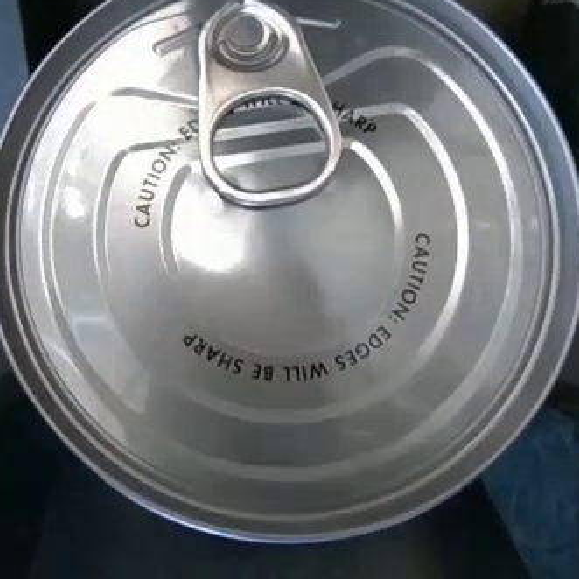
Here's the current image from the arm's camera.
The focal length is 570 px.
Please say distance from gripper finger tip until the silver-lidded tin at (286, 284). Roughly 0.032 metres
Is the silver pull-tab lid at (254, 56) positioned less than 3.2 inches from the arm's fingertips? Yes
